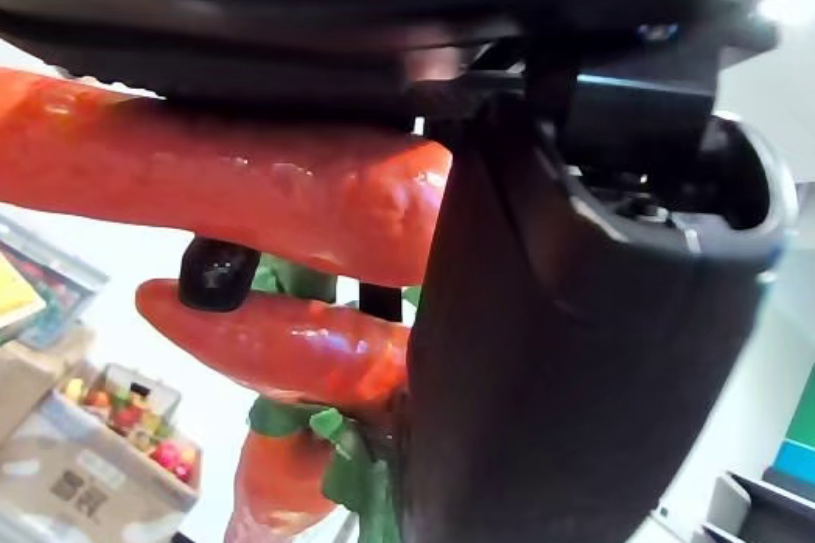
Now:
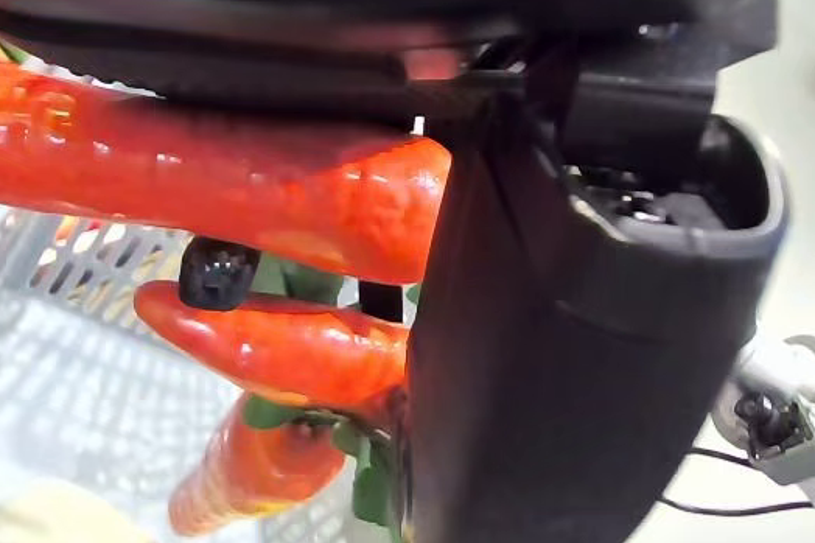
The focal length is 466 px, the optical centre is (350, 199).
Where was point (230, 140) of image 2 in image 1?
moved
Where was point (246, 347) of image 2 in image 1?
moved
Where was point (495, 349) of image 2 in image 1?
on the gripper
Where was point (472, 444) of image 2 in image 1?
on the gripper
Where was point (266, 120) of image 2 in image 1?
moved
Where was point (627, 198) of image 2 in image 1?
on the gripper
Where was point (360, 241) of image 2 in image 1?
moved
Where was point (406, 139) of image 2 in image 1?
moved
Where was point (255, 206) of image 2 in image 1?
moved
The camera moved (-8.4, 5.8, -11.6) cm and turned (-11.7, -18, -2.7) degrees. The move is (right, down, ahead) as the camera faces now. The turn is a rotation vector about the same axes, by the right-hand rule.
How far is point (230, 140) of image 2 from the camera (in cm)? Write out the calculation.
Same point in image 1: it moved, so can't triangulate
Depth by eye ≈ 8.8 cm
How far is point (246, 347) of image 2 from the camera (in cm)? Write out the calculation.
Same point in image 1: it moved, so can't triangulate
Depth by eye ≈ 11.1 cm
